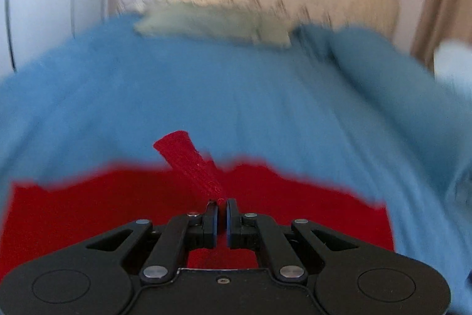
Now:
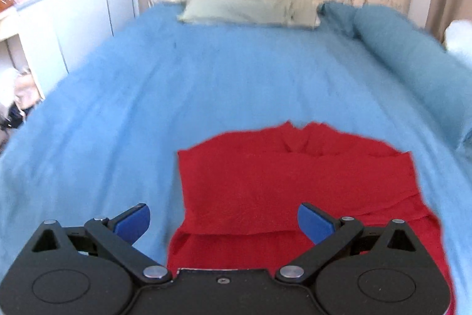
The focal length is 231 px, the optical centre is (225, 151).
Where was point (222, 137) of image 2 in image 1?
[114, 174]
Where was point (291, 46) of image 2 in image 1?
[250, 65]
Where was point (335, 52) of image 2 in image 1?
[302, 75]
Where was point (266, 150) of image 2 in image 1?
[166, 198]
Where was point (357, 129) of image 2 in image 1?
[313, 172]
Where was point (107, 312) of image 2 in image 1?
on the gripper
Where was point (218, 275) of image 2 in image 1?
on the gripper
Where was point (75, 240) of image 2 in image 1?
on the gripper
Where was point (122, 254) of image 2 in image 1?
on the gripper
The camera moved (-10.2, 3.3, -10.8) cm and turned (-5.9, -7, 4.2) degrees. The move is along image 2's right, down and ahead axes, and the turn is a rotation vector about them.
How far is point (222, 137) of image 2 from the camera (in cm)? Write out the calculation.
Match in image 1: (114, 174)
Lens distortion: too large to triangulate
Depth by eye: about 39.8 cm
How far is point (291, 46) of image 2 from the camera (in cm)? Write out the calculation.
Match in image 1: (250, 65)
Lens distortion: too large to triangulate
Depth by eye: about 74.7 cm
